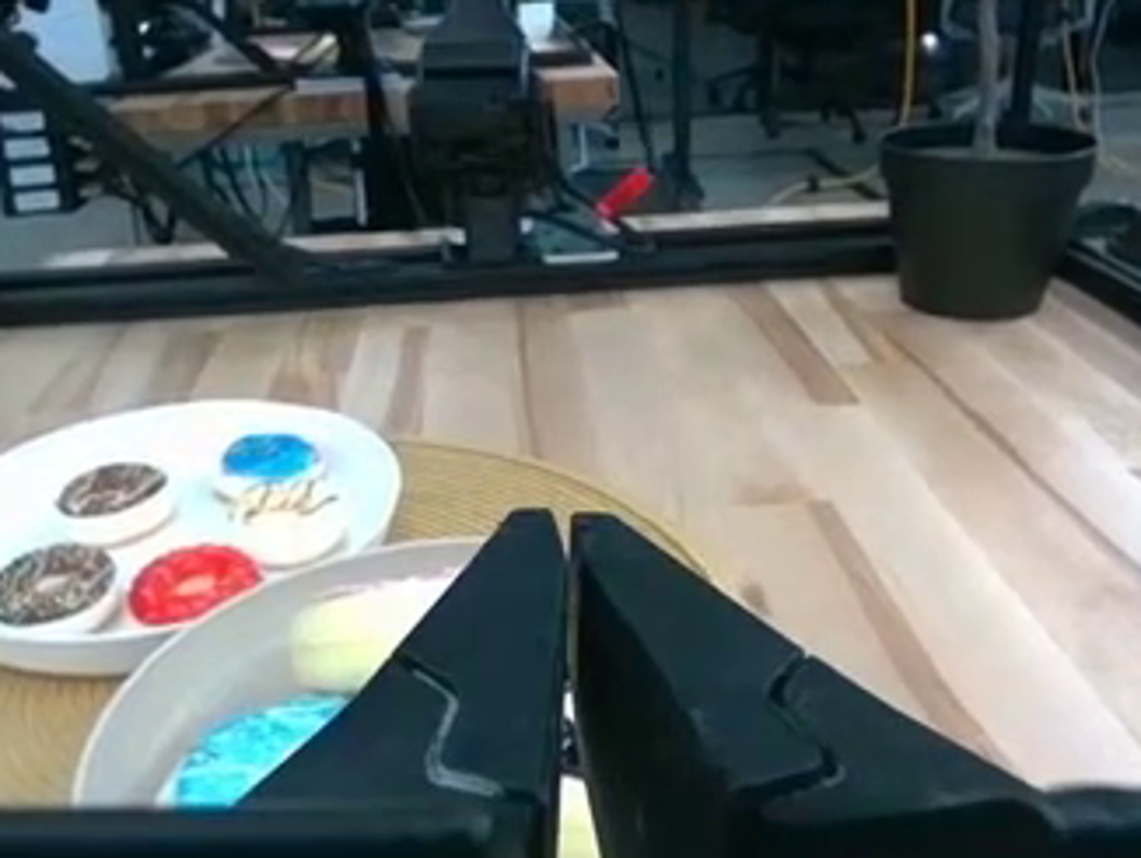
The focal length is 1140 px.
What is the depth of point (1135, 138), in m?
4.433
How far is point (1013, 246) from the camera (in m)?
0.640
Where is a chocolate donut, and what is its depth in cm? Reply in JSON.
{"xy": [54, 583], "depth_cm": 41.7}
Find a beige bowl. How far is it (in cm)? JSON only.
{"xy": [218, 670], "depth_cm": 35.2}
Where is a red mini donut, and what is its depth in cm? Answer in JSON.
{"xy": [204, 576], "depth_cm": 40.9}
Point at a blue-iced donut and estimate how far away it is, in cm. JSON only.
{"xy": [274, 457], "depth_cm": 49.8}
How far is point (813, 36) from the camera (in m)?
4.002
